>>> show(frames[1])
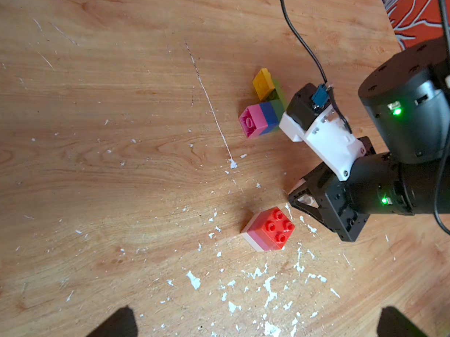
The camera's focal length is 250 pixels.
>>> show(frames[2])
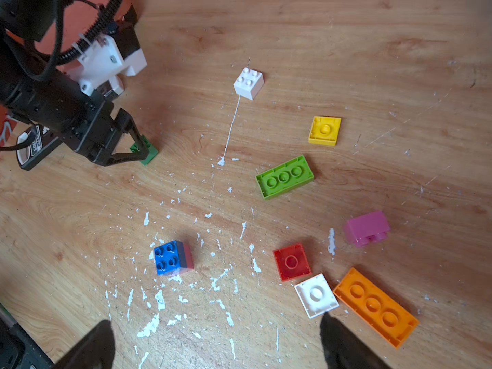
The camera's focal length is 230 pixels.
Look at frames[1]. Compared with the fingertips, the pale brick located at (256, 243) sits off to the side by 0.1 cm right.
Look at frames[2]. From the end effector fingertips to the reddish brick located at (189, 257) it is 20.8 cm.
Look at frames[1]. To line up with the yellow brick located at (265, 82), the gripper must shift right.
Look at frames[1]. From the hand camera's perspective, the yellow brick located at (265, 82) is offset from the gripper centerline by 4.4 cm up.
